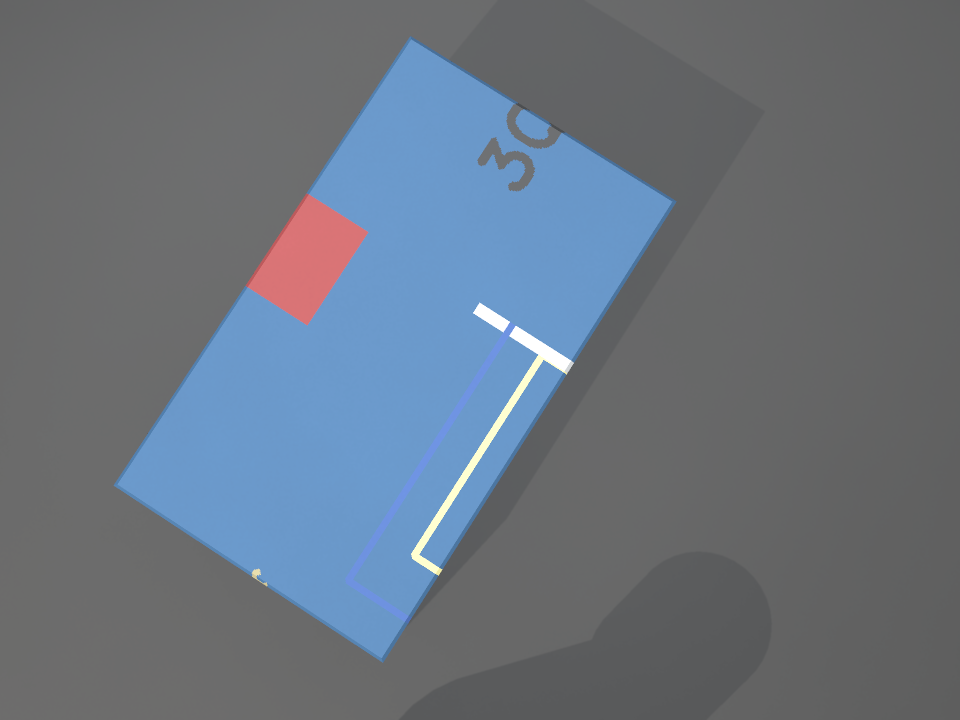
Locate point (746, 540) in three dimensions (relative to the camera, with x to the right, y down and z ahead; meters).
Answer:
(0.067, 0.046, 0.305)

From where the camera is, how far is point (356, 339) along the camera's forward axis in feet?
0.88

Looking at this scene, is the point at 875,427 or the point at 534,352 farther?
the point at 875,427

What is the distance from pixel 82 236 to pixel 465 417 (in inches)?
4.72

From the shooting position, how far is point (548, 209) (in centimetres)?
26.9

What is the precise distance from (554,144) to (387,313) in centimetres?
5.3

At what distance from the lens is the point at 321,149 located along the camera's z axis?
315 millimetres

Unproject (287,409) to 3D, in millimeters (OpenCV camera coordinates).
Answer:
(-43, 11, 266)

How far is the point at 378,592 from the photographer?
26.3 cm

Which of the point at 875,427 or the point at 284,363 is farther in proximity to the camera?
the point at 875,427

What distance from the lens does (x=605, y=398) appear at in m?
0.31

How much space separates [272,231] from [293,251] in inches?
1.83

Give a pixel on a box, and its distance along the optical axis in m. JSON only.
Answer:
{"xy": [395, 347], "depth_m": 0.267}

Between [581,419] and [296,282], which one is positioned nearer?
[296,282]

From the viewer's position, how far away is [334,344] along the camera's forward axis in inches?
10.53

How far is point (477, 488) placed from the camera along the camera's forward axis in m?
0.26

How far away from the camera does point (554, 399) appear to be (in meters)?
0.31
